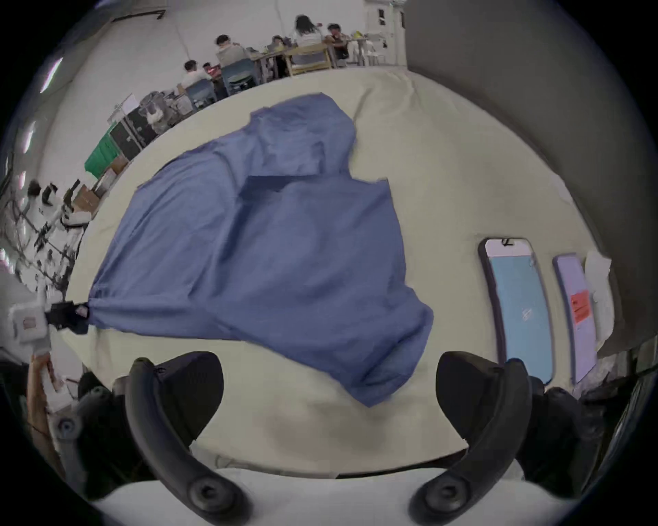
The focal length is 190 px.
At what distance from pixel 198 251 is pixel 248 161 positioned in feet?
0.636

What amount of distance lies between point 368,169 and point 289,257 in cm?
16.3

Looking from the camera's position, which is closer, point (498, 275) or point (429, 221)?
point (498, 275)

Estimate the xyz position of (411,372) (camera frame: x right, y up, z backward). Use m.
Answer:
(0.064, -0.085, -0.129)

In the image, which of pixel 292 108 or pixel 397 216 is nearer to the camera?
pixel 397 216

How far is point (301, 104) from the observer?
0.347m

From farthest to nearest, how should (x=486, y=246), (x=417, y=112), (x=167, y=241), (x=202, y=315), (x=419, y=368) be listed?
(x=417, y=112)
(x=167, y=241)
(x=202, y=315)
(x=486, y=246)
(x=419, y=368)

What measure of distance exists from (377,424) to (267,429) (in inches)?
3.85

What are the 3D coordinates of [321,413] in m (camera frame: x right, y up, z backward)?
(-0.006, -0.127, -0.134)

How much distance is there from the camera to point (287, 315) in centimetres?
17.4

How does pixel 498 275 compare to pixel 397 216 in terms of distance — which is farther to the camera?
pixel 397 216

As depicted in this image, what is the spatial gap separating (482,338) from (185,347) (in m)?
0.309

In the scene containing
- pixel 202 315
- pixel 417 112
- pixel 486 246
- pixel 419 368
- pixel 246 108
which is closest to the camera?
pixel 419 368

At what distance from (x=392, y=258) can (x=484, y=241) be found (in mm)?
109

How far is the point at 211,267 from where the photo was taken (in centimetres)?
20.2

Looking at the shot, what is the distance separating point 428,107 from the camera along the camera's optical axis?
34.6 cm

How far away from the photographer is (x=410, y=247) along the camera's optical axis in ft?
0.603

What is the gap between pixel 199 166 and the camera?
0.354 meters

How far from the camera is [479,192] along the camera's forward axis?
0.202 m

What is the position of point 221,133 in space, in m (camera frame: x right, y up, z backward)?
(-0.324, 0.394, -0.445)

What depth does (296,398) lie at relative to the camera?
0.142 metres

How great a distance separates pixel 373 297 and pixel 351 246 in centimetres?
5.6

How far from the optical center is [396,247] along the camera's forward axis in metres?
0.184
